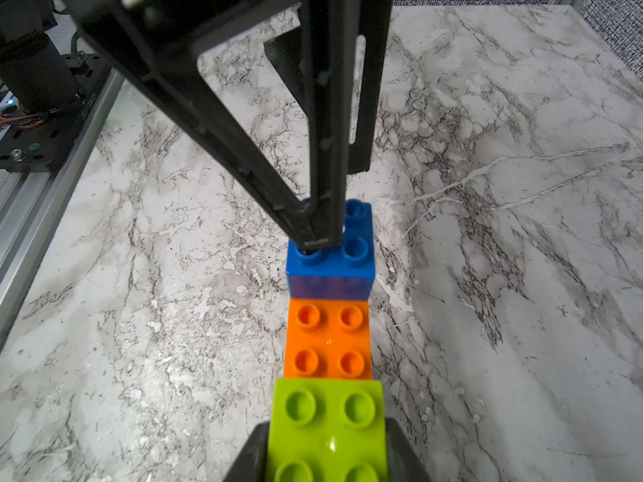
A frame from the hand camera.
Straight-line distance, gripper fingertips to the lime brick near x=327, y=458?
1.4 centimeters
